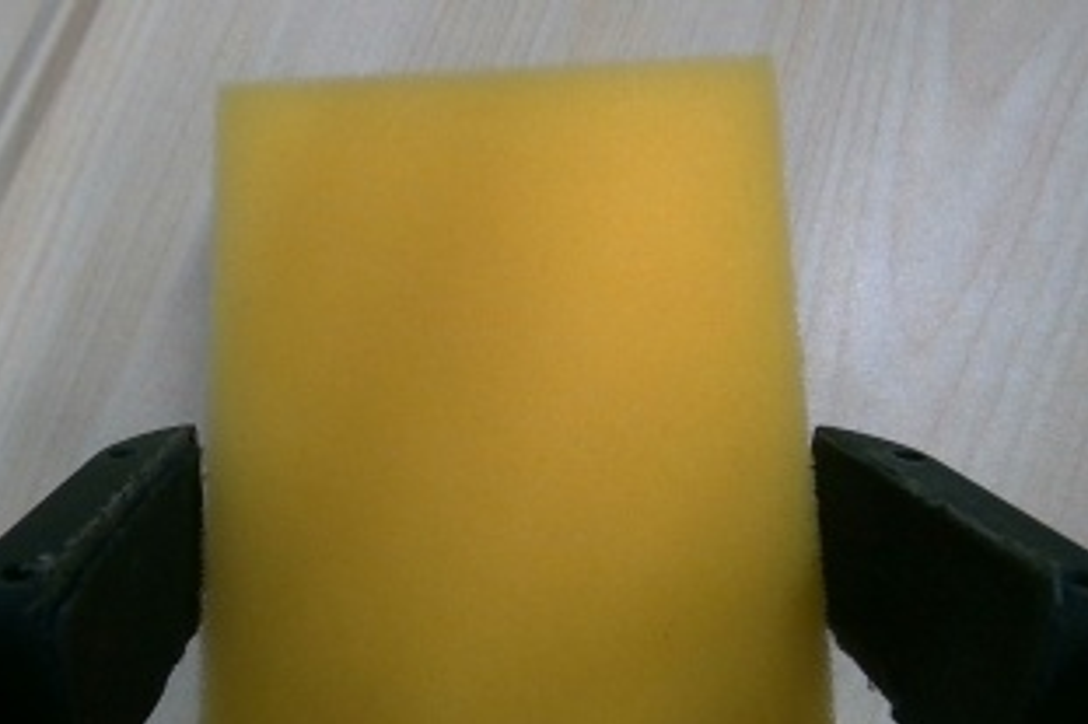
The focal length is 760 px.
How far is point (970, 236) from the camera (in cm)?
12.2
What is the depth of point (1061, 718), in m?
0.064
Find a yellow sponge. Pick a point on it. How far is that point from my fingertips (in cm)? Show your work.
Where the fingertips would meet: pixel (498, 470), depth ≈ 11.4 cm
Yellow sponge: pixel (519, 617), depth ≈ 8.3 cm
Ahead = object depth - fingertip depth = 8.3 - 11.4 = -3.1 cm
Right of the fingertips ≈ 0.0 cm
Down from the fingertips ≈ 1.4 cm
Distance = √(ahead² + right² + down²) = √((-3.1)² + 0.0² + 1.4²) = 3.4 cm
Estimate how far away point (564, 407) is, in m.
0.087
